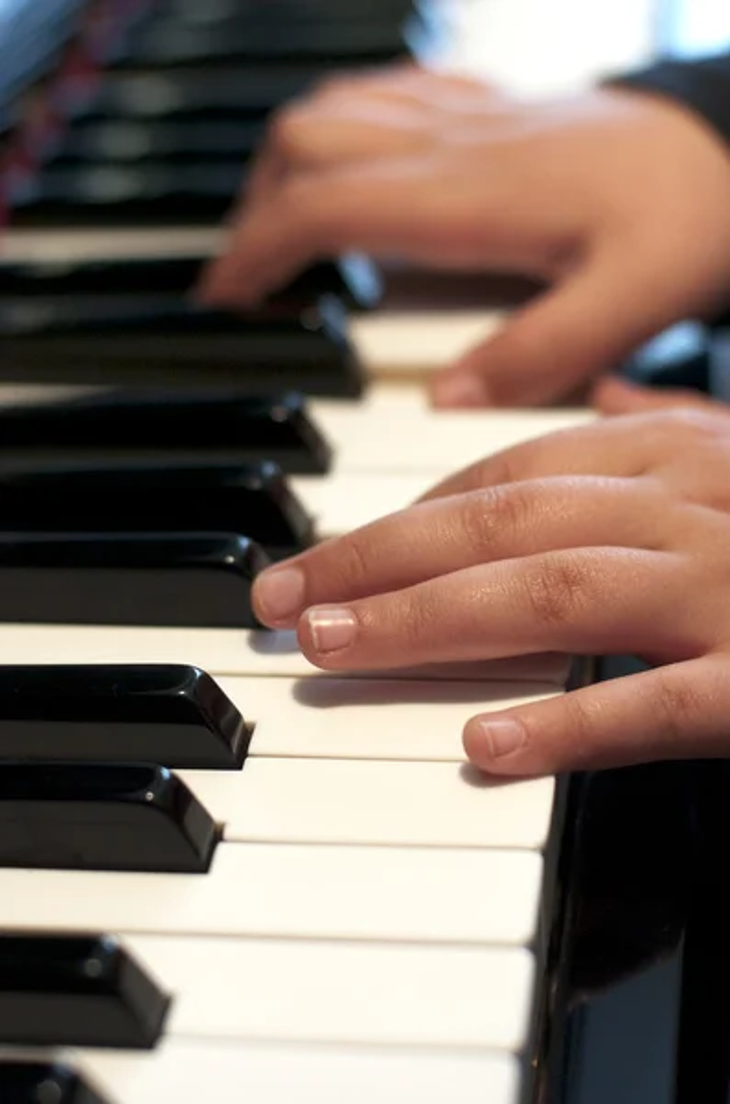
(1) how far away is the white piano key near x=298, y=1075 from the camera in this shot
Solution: 285 mm from the camera.
